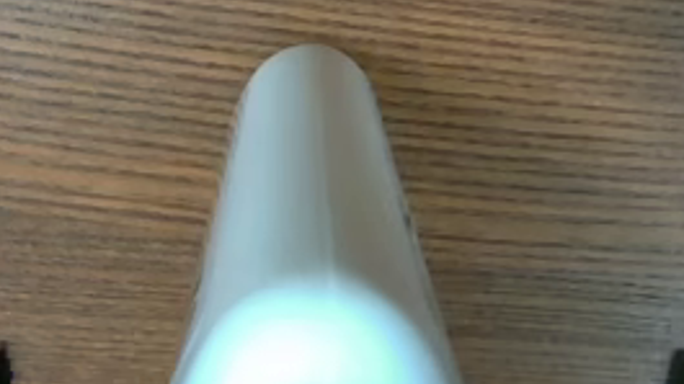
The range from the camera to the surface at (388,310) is 7.4 cm.
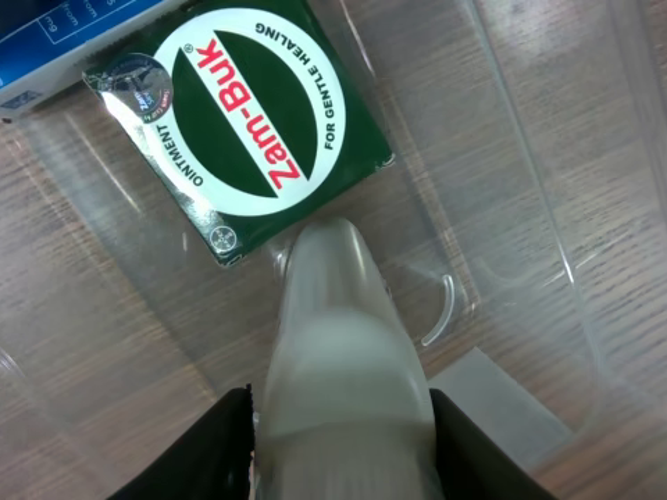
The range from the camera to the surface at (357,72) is 15.7 cm.
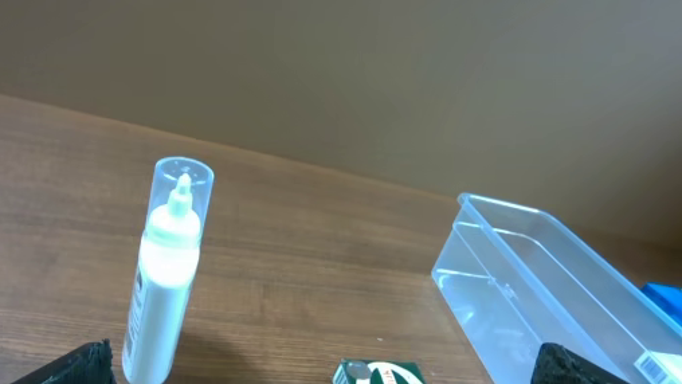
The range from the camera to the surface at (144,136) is 54.2 cm.
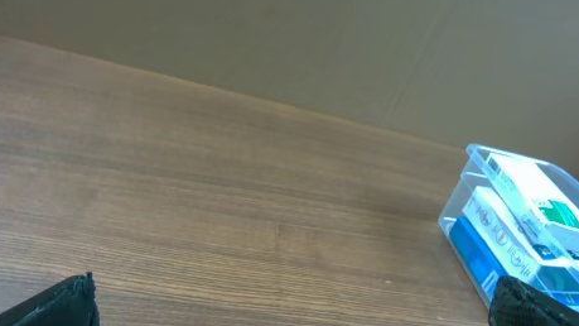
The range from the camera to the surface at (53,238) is 30.2 cm.
